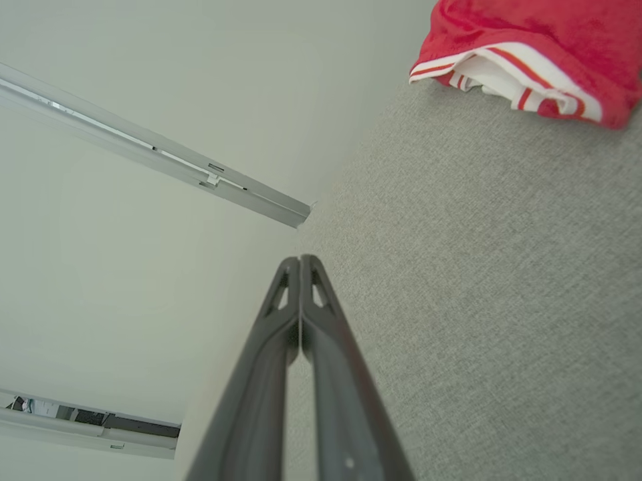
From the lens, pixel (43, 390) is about 41 in away.
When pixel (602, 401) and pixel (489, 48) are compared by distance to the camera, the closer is pixel (602, 401).
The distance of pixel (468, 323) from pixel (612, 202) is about 3 in.
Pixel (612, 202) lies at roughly 6 in from the camera.
